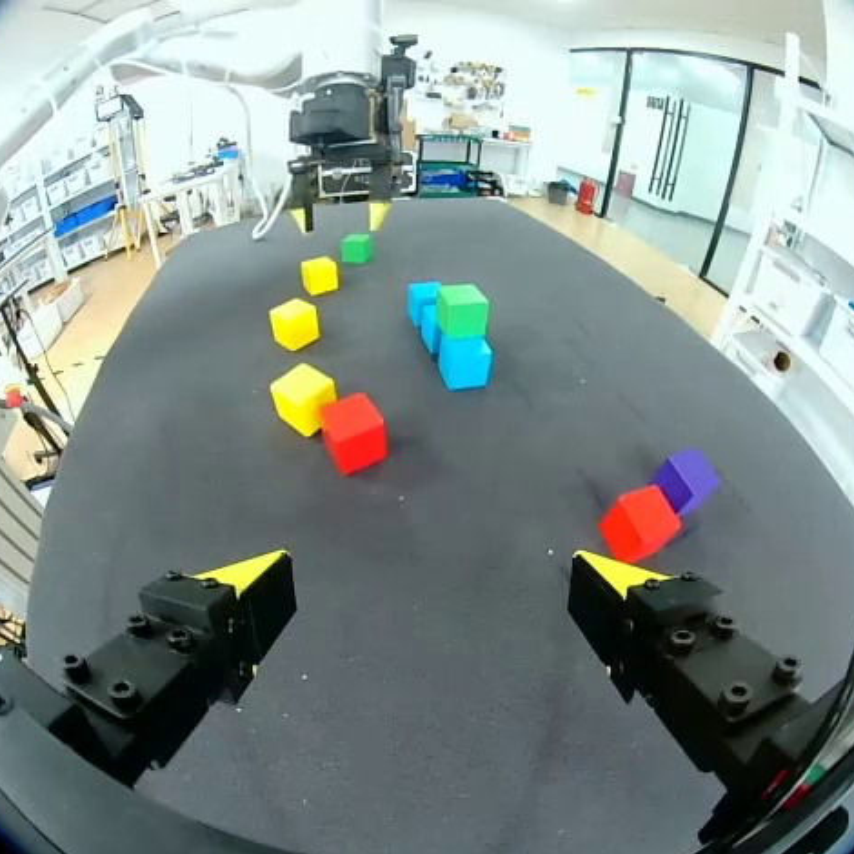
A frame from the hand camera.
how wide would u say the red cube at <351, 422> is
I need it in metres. about 0.034 metres
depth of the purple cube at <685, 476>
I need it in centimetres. about 19.4 centimetres
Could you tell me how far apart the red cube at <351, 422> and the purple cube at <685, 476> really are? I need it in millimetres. about 196 millimetres
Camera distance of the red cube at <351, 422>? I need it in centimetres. about 20.6 centimetres
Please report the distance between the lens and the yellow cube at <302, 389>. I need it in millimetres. about 222 millimetres
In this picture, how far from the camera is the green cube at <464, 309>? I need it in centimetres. about 25.0 centimetres
